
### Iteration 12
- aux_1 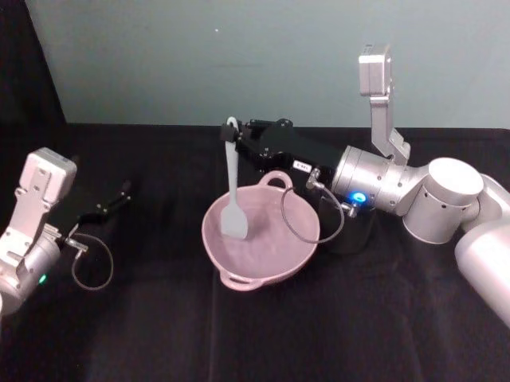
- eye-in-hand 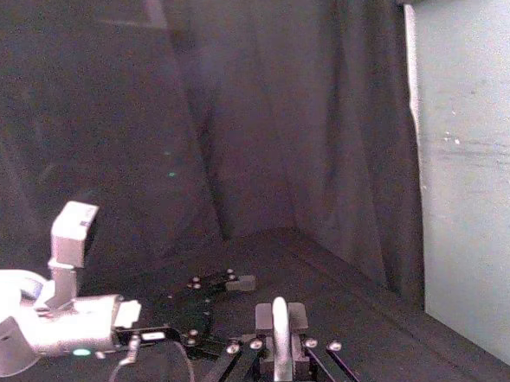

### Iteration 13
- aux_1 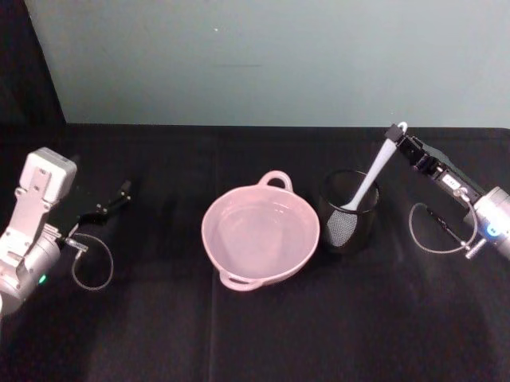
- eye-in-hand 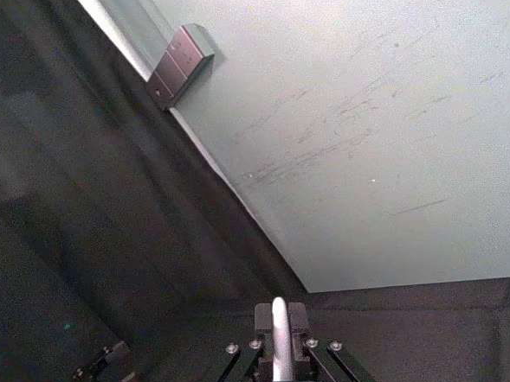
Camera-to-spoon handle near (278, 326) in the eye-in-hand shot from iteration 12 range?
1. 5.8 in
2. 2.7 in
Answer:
1.
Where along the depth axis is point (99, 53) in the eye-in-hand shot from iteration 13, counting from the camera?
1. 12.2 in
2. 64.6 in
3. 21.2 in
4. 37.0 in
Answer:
4.
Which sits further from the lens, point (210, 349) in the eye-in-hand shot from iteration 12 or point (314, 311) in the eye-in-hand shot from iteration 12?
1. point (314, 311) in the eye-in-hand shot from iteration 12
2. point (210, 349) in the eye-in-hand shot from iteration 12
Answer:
1.
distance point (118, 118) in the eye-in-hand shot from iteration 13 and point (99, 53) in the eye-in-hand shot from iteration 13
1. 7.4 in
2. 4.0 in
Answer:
1.
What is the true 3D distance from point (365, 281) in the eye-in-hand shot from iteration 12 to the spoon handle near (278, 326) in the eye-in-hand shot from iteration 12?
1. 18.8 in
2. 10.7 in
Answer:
1.
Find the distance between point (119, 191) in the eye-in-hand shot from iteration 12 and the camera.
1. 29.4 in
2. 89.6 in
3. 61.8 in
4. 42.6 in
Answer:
1.
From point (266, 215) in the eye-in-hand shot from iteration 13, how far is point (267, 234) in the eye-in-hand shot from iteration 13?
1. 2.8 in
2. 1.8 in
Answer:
1.
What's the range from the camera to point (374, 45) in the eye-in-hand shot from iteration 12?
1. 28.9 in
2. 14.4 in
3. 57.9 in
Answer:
1.
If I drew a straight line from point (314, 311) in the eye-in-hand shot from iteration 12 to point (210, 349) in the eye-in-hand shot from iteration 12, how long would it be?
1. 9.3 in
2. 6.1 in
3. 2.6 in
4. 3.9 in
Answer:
1.
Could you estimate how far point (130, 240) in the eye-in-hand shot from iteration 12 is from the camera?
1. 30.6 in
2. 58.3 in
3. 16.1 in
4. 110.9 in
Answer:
1.
